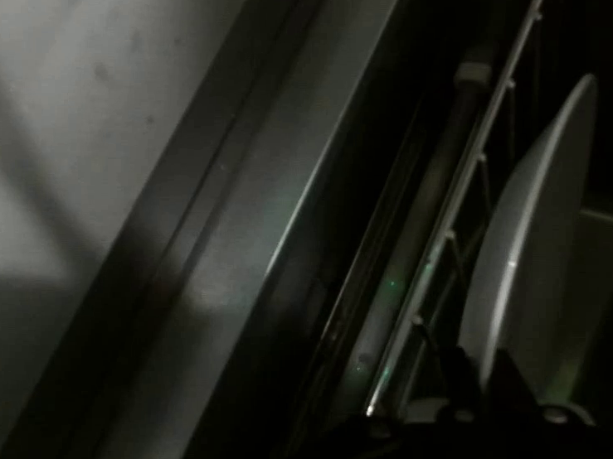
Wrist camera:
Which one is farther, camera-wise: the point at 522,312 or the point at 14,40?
Depth comparison of the point at 522,312 and the point at 14,40: the farther is the point at 522,312.
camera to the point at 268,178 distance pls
The picture puts the point at 268,178 at a depth of 0.157 meters.
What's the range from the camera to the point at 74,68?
Measured from the camera, the point at 74,68 is 0.147 meters away.
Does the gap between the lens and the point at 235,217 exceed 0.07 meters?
Yes.
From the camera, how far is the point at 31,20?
The point at 31,20 appears at a camera distance of 0.133 meters.
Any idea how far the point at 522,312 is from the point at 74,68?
The vector from the point at 522,312 to the point at 74,68 has a length of 0.130 meters.
